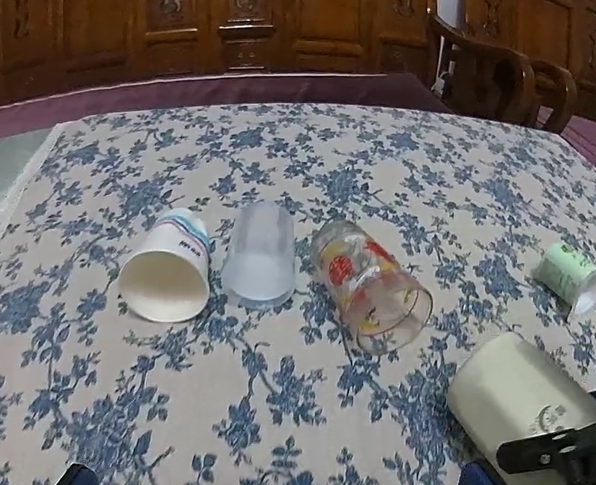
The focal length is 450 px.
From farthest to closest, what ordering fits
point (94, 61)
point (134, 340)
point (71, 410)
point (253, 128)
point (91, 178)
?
point (94, 61), point (253, 128), point (91, 178), point (134, 340), point (71, 410)

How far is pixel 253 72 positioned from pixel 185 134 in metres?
0.774

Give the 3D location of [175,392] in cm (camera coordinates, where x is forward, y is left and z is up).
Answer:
(29.3, 8.7, -10.4)

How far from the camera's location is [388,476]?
0.253m

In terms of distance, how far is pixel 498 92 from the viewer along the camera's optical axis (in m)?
0.950

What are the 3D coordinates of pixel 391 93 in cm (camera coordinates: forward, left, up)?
(118.7, -25.8, 42.6)

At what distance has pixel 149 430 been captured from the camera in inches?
10.52

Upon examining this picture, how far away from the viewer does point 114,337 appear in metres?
0.329

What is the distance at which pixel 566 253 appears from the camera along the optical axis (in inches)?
15.41

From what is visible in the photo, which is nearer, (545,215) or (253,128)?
(545,215)

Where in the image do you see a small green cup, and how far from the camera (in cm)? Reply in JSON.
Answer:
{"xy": [570, 272], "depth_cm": 37.7}

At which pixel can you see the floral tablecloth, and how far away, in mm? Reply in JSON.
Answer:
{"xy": [281, 428], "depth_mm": 278}

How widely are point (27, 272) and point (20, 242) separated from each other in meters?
0.059

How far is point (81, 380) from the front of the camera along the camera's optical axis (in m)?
0.294

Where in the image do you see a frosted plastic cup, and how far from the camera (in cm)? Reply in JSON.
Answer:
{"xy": [261, 265], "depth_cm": 35.7}

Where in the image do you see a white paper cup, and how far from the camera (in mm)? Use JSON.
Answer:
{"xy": [169, 276], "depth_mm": 329}

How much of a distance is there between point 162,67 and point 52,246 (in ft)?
3.361

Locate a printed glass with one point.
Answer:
[371,287]

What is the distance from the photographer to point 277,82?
1.201m

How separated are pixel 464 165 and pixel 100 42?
1.150m

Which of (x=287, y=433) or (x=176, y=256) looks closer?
(x=287, y=433)

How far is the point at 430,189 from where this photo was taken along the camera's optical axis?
0.551 m
